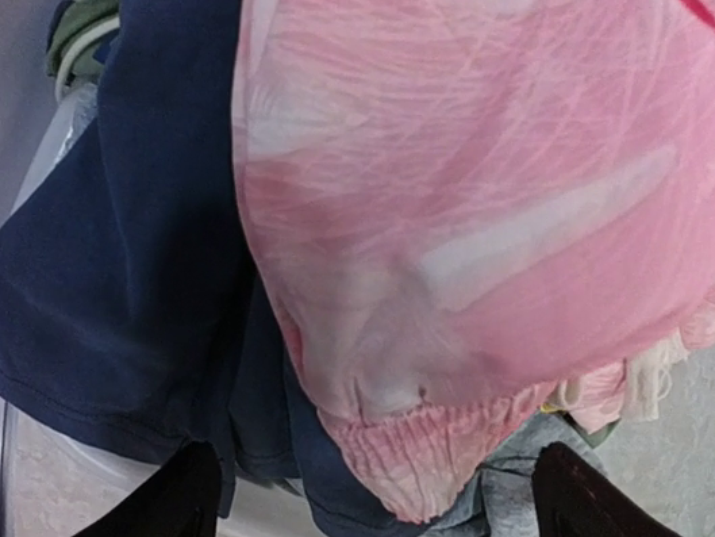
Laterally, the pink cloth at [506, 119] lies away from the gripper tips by 0.022 meters right.
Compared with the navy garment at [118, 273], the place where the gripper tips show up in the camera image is lower.
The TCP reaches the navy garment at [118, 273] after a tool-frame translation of 0.075 meters left, 0.026 meters up and 0.041 meters forward.
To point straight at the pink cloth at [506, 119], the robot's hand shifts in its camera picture up.
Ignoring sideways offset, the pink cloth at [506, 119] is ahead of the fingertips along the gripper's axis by 0.013 meters.
